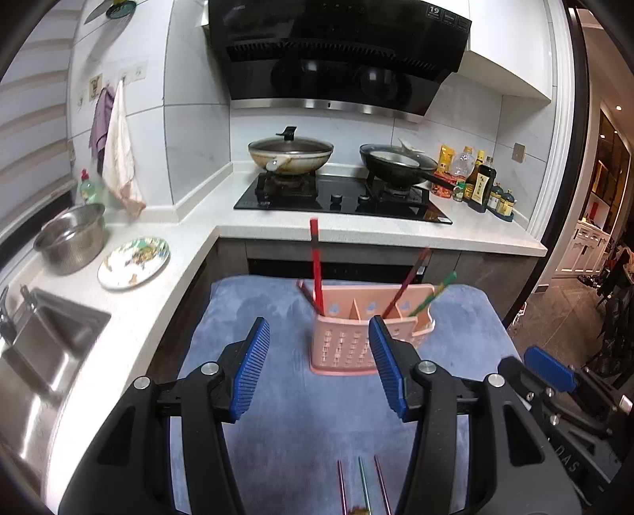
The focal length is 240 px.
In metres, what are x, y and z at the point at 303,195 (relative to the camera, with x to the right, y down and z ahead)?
(-0.051, -0.219, 0.853)

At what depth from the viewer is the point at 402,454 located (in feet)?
0.833

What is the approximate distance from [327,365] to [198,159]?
78.7 centimetres

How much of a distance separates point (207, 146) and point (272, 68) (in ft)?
1.356

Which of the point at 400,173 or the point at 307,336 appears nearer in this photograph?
the point at 307,336

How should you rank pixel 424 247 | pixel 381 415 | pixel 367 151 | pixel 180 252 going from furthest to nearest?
pixel 367 151 > pixel 424 247 > pixel 180 252 > pixel 381 415

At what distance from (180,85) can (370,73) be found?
0.711 m

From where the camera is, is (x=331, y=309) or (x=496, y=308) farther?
(x=496, y=308)

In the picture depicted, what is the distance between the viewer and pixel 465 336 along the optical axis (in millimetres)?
441

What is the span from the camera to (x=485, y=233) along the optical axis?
76.0 centimetres

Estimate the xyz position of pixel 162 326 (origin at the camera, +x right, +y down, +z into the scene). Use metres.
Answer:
(-0.287, 0.128, 0.373)

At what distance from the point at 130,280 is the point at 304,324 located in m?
0.389

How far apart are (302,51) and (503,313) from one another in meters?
1.486

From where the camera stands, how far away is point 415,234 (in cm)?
69.2

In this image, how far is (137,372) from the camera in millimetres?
277

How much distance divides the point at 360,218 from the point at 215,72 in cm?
81.9

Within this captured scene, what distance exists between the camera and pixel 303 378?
0.365 metres

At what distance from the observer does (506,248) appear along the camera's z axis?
0.715m

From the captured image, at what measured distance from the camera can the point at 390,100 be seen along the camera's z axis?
2.861 ft

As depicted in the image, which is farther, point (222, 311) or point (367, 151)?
point (367, 151)

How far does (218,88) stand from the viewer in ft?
2.526

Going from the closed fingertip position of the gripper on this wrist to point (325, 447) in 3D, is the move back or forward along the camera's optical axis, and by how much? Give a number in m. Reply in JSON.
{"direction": "forward", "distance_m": 0.138}

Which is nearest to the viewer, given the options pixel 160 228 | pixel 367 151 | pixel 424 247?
pixel 160 228

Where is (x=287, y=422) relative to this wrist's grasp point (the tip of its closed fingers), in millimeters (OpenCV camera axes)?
(-44, 210, 169)

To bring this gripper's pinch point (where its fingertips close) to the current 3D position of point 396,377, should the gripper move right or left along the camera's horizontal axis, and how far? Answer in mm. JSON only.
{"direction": "right", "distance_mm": 27}

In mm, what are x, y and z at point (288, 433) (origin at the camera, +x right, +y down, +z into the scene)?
(-42, 255, 284)

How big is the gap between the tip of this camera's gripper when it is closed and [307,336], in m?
0.328
